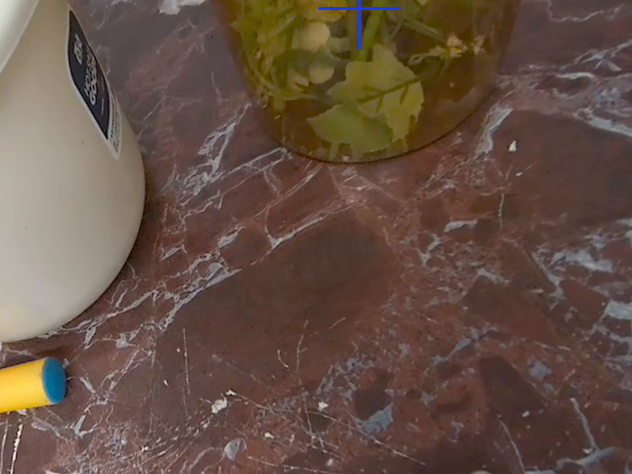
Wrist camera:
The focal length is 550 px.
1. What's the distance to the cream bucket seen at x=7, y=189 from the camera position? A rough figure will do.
0.21m
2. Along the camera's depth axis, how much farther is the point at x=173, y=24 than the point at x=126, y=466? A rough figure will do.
0.14m
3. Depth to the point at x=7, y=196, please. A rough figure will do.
0.21m
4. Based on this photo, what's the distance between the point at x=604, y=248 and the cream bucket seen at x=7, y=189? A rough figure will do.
0.27m
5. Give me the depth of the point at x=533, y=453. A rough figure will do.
0.27m
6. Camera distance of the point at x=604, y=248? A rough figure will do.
0.31m
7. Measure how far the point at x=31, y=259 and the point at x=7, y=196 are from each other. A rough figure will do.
0.04m
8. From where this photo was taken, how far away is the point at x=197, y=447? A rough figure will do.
0.28m
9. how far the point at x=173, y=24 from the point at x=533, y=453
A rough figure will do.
0.34m
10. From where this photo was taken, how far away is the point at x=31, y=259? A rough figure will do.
0.24m
